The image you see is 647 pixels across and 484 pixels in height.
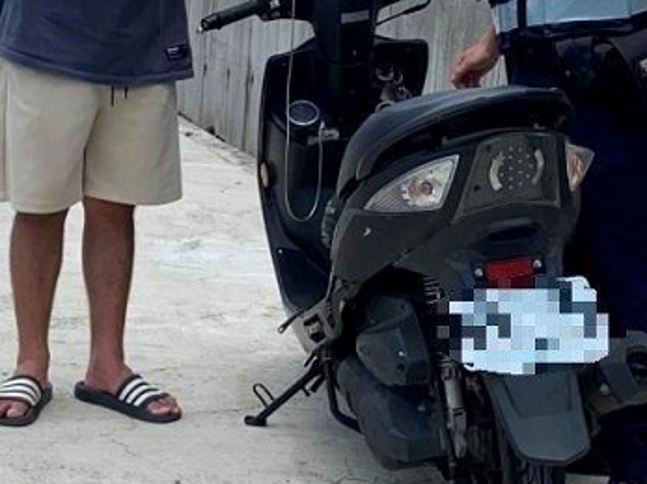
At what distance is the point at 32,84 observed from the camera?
4231 millimetres

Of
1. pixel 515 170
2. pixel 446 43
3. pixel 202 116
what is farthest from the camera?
pixel 202 116

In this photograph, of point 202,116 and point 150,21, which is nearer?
point 150,21

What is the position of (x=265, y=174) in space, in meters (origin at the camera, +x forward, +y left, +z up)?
(4.54, 0.17, 0.20)

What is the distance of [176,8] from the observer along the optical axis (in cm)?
444

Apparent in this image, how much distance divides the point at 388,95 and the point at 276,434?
1.00 meters

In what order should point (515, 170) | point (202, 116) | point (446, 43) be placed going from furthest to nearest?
point (202, 116)
point (446, 43)
point (515, 170)

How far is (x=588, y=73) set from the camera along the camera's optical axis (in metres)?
3.47

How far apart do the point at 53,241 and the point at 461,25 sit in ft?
8.74

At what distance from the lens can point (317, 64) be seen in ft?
13.9

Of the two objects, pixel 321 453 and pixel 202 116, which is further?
pixel 202 116

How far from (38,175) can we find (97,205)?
254 mm

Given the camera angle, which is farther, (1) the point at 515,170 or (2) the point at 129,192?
(2) the point at 129,192

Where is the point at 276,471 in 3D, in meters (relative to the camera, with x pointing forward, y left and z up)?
(4.03, 0.12, -0.59)

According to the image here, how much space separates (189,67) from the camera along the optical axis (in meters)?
4.47

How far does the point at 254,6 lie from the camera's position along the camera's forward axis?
413 centimetres

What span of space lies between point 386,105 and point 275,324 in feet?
6.43

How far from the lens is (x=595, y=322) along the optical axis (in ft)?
10.8

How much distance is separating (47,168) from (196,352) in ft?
3.69

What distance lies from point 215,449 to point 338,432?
0.38 meters

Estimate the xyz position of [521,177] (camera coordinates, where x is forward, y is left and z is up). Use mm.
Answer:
(3331, -430, 140)

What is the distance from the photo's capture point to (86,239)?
4.48m

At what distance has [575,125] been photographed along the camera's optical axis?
3.61 meters
